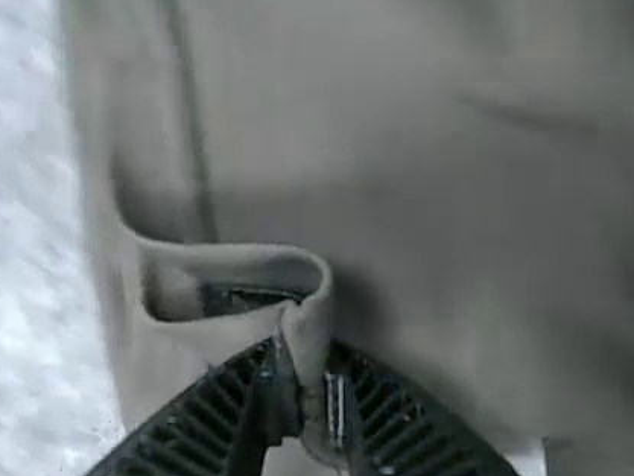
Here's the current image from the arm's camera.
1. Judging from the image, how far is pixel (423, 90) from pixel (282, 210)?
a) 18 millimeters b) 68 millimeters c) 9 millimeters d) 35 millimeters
d
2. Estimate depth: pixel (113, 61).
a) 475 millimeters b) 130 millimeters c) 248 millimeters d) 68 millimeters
b
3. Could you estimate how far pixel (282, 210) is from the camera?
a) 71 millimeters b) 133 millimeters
b
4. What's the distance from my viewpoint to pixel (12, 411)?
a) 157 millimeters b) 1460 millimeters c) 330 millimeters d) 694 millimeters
a
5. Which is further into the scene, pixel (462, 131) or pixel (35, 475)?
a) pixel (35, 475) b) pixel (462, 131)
a
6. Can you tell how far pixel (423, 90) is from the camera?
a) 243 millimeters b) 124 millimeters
b
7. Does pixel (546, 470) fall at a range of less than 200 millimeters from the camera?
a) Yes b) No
a
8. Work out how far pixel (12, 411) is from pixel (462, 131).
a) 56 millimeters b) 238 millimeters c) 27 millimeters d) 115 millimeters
d
